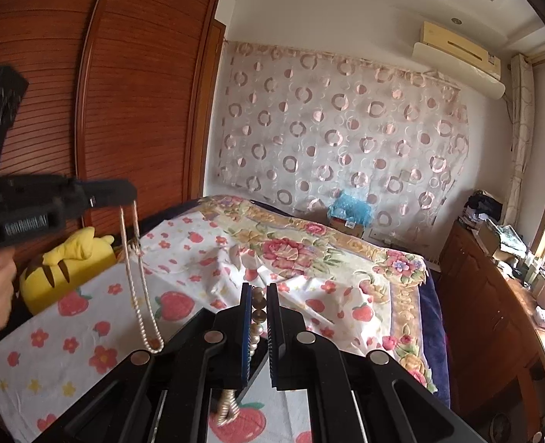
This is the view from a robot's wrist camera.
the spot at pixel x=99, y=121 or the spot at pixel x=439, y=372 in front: the spot at pixel x=439, y=372
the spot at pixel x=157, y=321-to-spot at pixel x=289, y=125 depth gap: 160.2cm
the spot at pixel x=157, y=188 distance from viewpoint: 117.0cm
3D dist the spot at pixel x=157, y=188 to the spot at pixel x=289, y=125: 129.1cm
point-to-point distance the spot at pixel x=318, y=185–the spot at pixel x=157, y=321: 188.8cm
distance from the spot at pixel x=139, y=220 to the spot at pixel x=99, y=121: 56.7cm
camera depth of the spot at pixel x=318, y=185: 207.5cm
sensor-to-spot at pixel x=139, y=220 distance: 109.5cm
